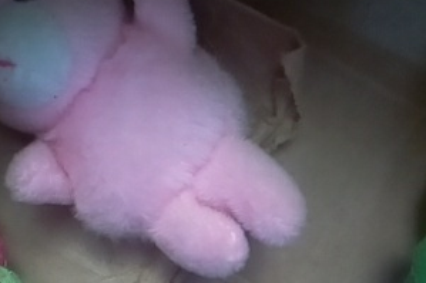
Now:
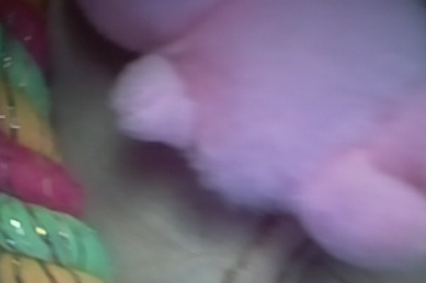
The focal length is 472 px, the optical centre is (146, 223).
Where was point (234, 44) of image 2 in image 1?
[82, 133]
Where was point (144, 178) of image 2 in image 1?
[59, 223]
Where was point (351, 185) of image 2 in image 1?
[178, 219]
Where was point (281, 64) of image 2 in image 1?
[115, 142]
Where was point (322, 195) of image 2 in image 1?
[161, 228]
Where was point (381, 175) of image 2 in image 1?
[197, 210]
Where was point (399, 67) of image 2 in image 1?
[200, 132]
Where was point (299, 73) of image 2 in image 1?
[129, 147]
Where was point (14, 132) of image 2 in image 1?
out of view
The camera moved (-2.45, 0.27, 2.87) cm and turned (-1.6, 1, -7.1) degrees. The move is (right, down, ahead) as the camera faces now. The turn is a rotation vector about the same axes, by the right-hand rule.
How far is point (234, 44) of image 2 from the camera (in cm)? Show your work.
Same point in image 1: (82, 133)
Lens distortion: small
With the camera's turn undone = (82, 133) rotated by (1.6, -1, 7.1) degrees = (86, 111)
Shift in x = 86 - 234 = -148 px
Pixels from centre = 86 - 146 = -60 px
Depth = (focal length * move right - pixels from centre * move ahead) / shift = (472 * (-2.45) - (-60) * 2.87) / (-148) = (-1156.4 - (-172.2)) / (-148) = -984.2 / (-148) = 6.7 cm
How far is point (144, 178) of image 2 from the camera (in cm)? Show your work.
Same point in image 1: (59, 223)
Lens distortion: small
With the camera's turn undone = (59, 223) rotated by (1.6, -1, 7.1) degrees = (52, 199)
Shift in x = 52 - 144 = -92 px
Pixels from centre = 52 - 146 = -94 px
Depth = (focal length * move right - pixels from centre * move ahead) / shift = (472 * (-2.45) - (-94) * 2.87) / (-92) = (-1156.4 - (-269.78)) / (-92) = -886.62 / (-92) = 9.6 cm
